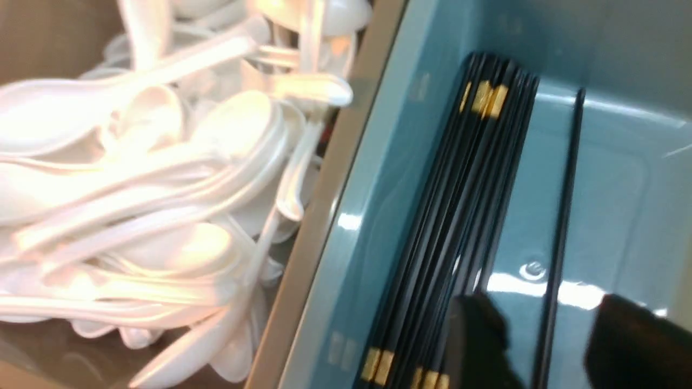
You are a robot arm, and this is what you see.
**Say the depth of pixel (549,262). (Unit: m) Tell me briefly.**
The camera sees pixel (549,262) at a depth of 0.301 meters.

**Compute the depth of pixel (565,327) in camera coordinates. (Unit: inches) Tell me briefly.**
The camera sees pixel (565,327) at a depth of 11.6 inches.

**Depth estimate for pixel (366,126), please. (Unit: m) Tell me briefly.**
The depth of pixel (366,126) is 0.231 meters.

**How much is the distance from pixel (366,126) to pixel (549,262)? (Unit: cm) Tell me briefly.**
The distance of pixel (366,126) from pixel (549,262) is about 15.1 centimeters.

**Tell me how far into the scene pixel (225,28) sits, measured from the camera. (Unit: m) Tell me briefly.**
The depth of pixel (225,28) is 0.272 meters.

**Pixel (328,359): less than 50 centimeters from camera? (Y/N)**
Y

